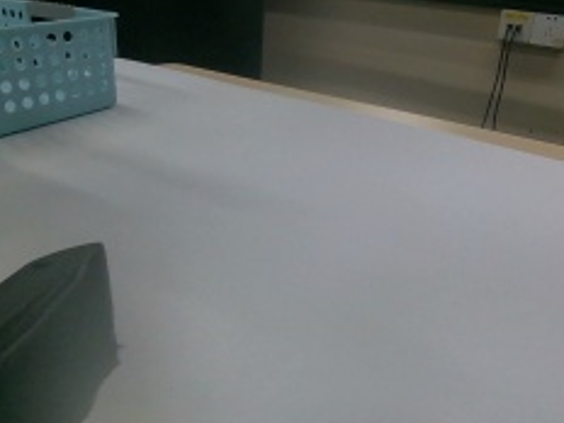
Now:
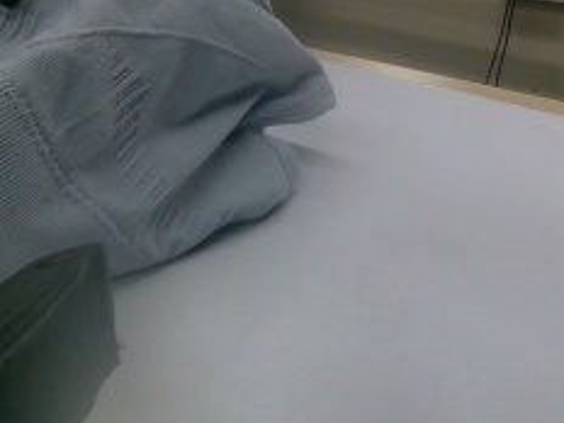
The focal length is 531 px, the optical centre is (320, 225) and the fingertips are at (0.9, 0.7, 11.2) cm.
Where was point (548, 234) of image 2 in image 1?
[541, 272]
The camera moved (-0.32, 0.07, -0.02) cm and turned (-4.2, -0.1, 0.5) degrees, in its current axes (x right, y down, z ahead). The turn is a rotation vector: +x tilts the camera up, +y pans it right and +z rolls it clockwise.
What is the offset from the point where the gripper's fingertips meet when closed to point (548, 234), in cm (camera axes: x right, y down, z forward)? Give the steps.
Match in image 1: (541, 272)
Lens distortion: small
With the camera's turn undone = (541, 272) rotated by (4.2, 0.1, -0.5) degrees = (542, 231)
Parallax in x = 542 - 548 = -6 px, too small to triangulate
Depth by eye ≈ 27.4 cm
Right of the camera = (x - centre x) × depth / focal length = (548 - 320) × 27.4 / 531 = 11.8 cm
Down from the camera = (y - centre y) × depth / focal length = (234 - 225) × 27.4 / 531 = 0.5 cm
From the fingertips = (right, down, depth) - fingertips = (11.8, 0.5, 27.4) - (0.9, 0.7, 11.2) = (10.9, -0.2, 16.2) cm
Between the fingers? no
